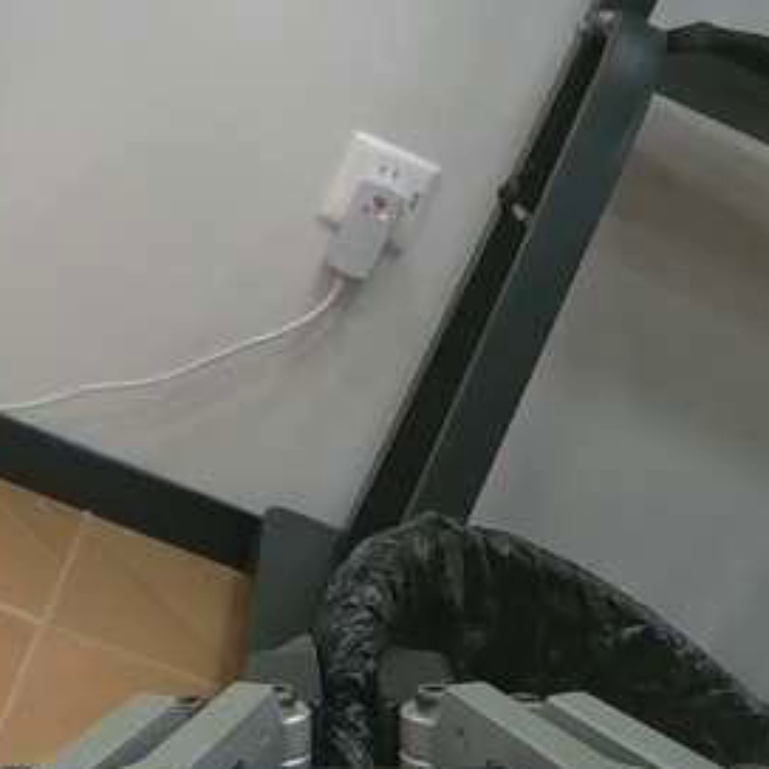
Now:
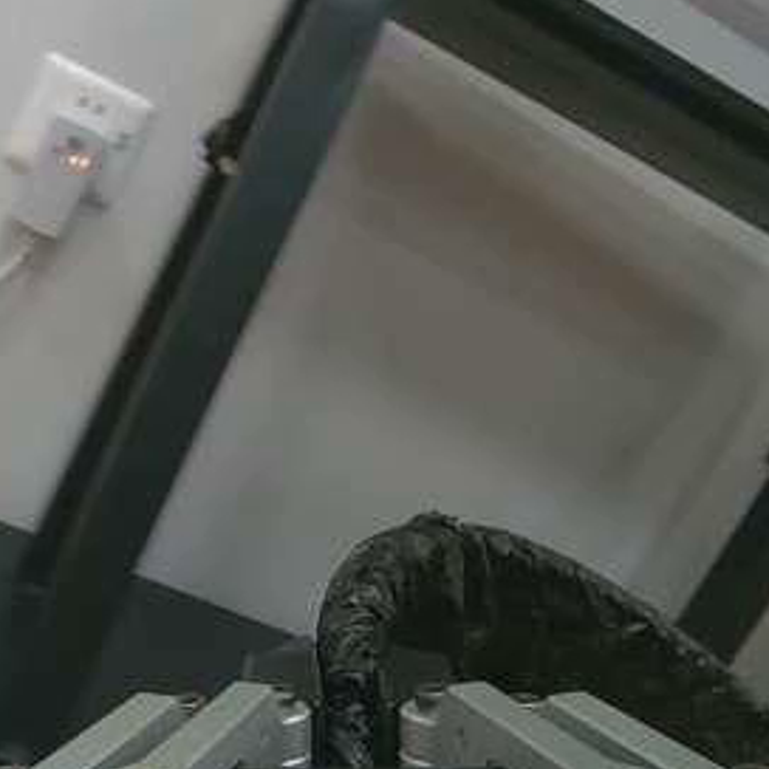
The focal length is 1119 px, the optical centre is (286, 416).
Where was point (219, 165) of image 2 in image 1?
[512, 213]
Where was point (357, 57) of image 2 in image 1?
[631, 126]
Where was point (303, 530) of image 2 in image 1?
[568, 530]
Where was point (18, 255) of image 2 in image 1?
[330, 296]
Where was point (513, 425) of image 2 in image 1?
[757, 435]
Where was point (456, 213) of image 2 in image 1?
[702, 248]
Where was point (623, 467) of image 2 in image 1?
out of view
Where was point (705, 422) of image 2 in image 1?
out of view
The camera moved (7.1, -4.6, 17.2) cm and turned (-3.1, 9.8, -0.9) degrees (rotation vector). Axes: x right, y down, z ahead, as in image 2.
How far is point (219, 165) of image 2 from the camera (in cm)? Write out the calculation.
Same point in image 1: (512, 213)
Lens distortion: small
With the camera's turn undone = (512, 213) rotated by (3.1, -9.8, 0.9) degrees = (323, 156)
Disparity in x = 323 - 219 = 104 px
Pixels from centre = 323 - 286 = 37 px
Depth = (focal length * move right - pixels from centre * move ahead) / disparity = (1119 * 7.1 - 37 * 17.2) / 104 = (7944.9 - 636.4) / 104 = 7308.5 / 104 = 70.3 cm
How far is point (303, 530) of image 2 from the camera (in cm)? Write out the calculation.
Same point in image 1: (568, 530)
Lens distortion: small
With the camera's turn undone = (568, 530) rotated by (3.1, -9.8, 0.9) degrees = (369, 469)
Disparity in x = 369 - 303 = 66 px
Pixels from centre = 369 - 286 = 83 px
Depth = (focal length * move right - pixels from centre * move ahead) / disparity = (1119 * 7.1 - 83 * 17.2) / 66 = (7944.9 - 1427.6) / 66 = 6517.3 / 66 = 98.7 cm
